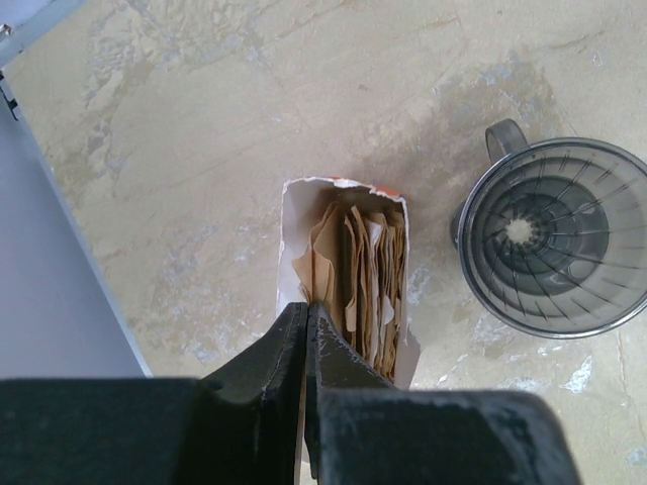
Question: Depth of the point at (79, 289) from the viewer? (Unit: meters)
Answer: 0.371 m.

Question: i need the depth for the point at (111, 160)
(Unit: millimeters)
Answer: 346 mm.

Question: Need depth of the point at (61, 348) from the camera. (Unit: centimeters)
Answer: 33.2 cm.

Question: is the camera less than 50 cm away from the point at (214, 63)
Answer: Yes.

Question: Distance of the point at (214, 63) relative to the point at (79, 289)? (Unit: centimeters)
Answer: 24.5 cm.

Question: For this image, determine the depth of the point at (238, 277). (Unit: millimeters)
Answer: 331 mm.

